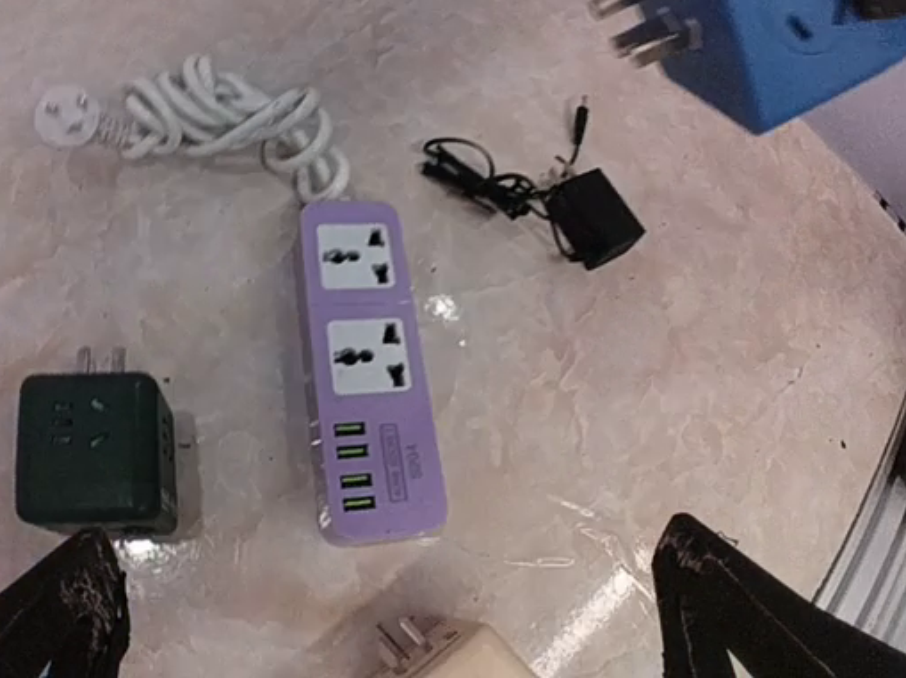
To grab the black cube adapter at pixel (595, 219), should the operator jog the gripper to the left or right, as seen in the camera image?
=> Right.
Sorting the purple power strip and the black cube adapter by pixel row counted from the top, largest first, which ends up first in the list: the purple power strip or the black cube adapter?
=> The purple power strip.
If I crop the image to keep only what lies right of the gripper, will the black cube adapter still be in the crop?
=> Yes.
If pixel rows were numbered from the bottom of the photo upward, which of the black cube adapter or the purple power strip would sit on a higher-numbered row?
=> The black cube adapter.
